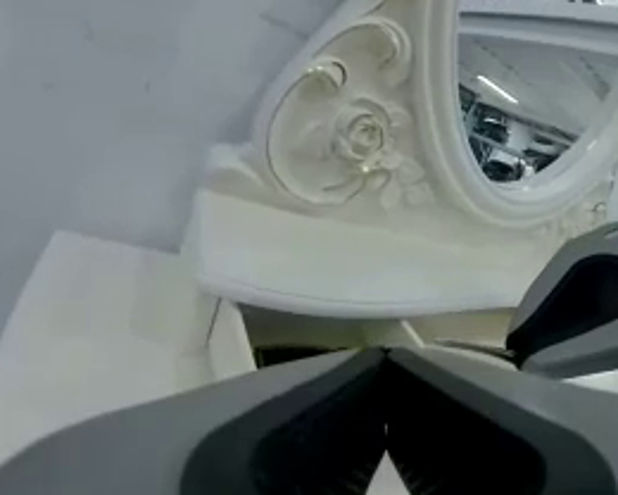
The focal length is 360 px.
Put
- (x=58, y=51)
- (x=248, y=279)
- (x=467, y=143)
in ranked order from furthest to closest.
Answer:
1. (x=467, y=143)
2. (x=58, y=51)
3. (x=248, y=279)

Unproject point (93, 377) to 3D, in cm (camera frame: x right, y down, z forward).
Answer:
(-15.2, 9.4, 24.3)

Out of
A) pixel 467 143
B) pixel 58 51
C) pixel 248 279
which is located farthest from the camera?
pixel 467 143

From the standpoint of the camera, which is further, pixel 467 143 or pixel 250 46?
pixel 467 143

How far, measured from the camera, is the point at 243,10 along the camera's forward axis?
11.87 inches

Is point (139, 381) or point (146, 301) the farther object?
point (146, 301)

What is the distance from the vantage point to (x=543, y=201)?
483 millimetres

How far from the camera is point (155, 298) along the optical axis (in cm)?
33.5

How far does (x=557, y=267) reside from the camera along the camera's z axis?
216 mm

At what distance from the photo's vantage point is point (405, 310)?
0.290 metres

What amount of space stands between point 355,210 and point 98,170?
0.893ft

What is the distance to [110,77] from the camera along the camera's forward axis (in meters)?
0.305

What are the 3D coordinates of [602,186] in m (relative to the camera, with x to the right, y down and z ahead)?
(0.551, -0.095, 0.531)

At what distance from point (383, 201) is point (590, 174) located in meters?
0.421

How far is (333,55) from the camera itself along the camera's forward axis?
29.6 cm

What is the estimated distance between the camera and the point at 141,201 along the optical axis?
36.9 centimetres

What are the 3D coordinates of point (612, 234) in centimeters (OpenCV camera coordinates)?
(20.6, -0.1, 19.4)

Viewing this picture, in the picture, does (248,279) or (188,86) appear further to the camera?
(188,86)

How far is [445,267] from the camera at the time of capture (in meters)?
0.394

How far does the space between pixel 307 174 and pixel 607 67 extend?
0.597 m

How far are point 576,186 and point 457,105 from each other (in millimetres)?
340

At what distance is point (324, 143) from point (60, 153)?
0.265 m

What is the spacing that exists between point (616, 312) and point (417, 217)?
27.4 cm
